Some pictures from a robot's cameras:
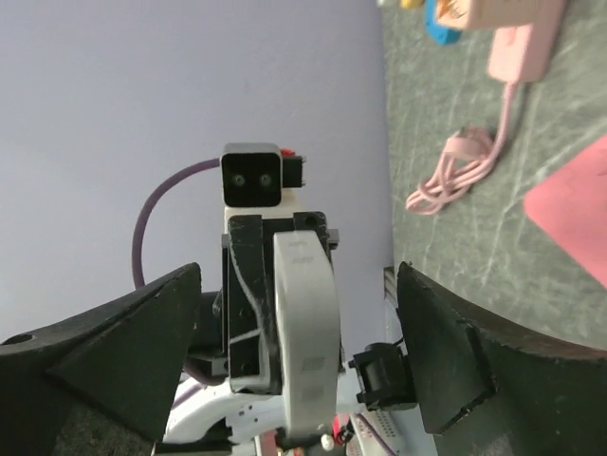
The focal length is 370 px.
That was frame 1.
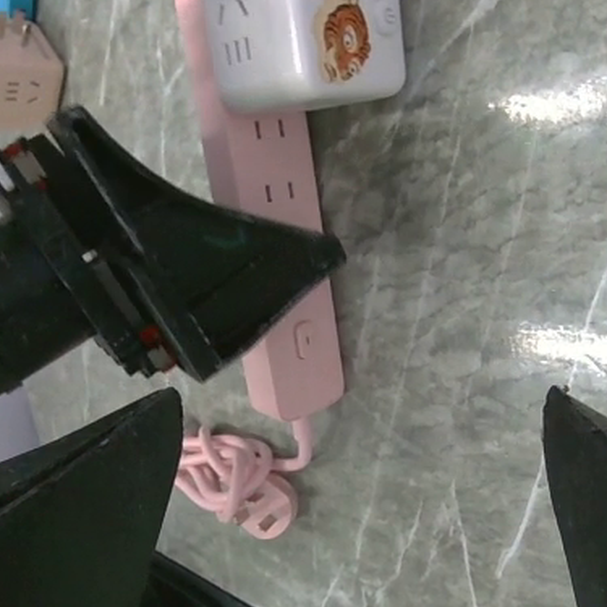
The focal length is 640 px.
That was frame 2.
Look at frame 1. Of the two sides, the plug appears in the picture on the right.
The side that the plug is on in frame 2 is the left.
